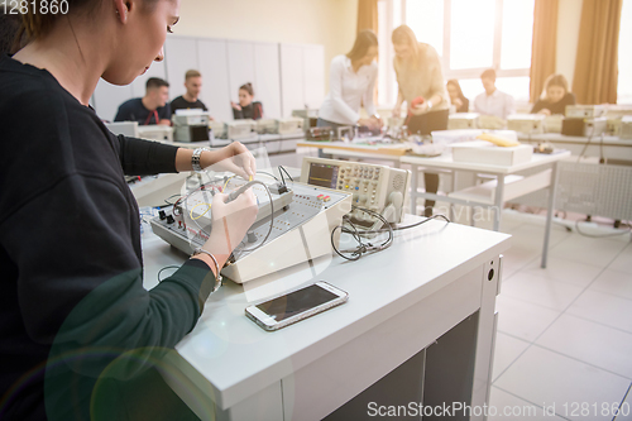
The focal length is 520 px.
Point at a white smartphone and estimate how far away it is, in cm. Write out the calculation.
Position in the image: (296, 305)
Endpoints: (248, 316), (348, 293)
Apparent size = sqrt((348 - 248)^2 + (316 - 293)^2) = 103 px
True size ≈ 13.3 cm
Depth = focal length * true size / apparent size = 520 * 13.3 / 103 = 67.1 cm
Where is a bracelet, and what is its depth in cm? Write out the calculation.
Position in the image: (216, 267)
Endpoints: (200, 247), (220, 286)
Apparent size = sqrt((220 - 200)^2 + (286 - 247)^2) = 44 px
True size ≈ 5.7 cm
Depth = focal length * true size / apparent size = 520 * 5.7 / 44 = 67.4 cm
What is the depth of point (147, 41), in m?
0.622
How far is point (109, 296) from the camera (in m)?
0.525
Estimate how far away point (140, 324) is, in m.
0.546
